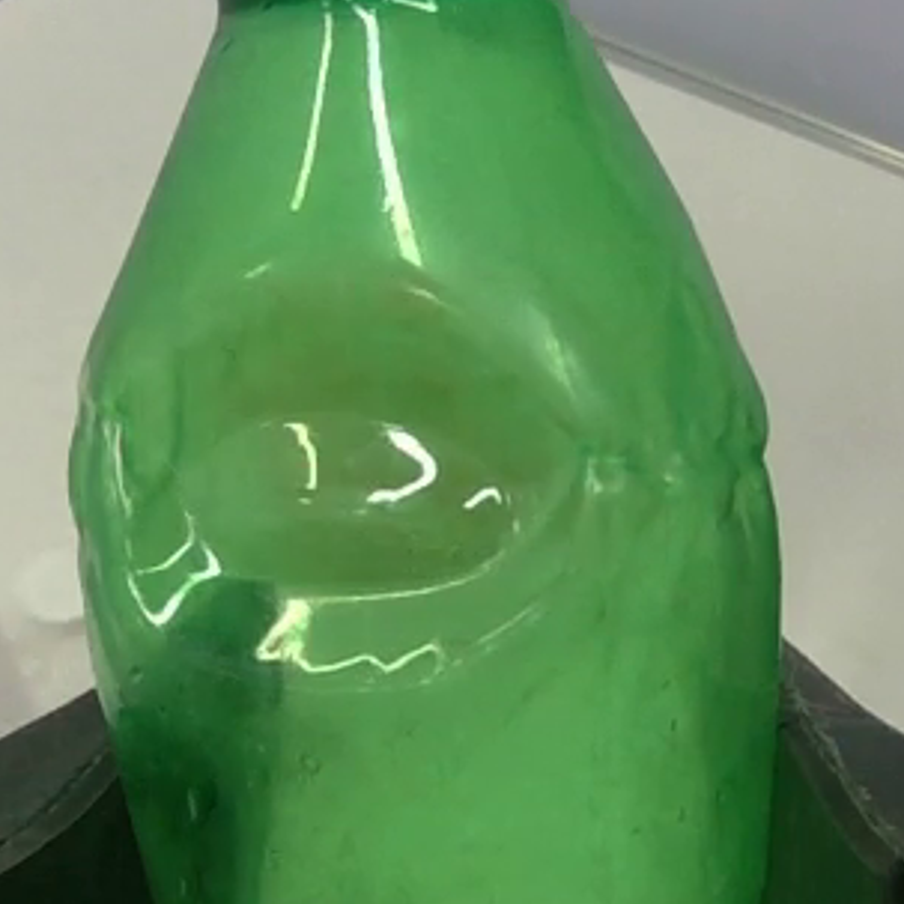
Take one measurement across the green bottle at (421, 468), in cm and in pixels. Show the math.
Real span: about 5.0 cm
Edge pixels: (73, 468), (762, 468)
Span in the image = 762 - 73 = 689 px
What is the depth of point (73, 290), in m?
0.658
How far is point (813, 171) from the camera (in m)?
0.775
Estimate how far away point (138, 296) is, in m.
0.088
